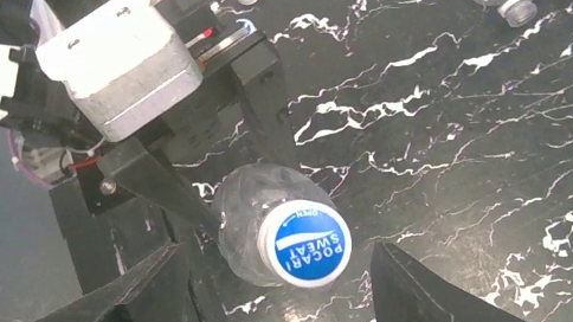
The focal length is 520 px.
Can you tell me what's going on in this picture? A robot gripper with dark fingers is around a clear bottle with a blue and white Pocari Sweat cap, above a black surface with white marble-like veins.
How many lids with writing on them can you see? There is one lid with writing on it.
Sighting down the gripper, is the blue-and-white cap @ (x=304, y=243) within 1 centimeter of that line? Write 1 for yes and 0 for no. 0
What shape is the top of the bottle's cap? The top of the cap is round.
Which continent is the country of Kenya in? Kenya is in Africa.
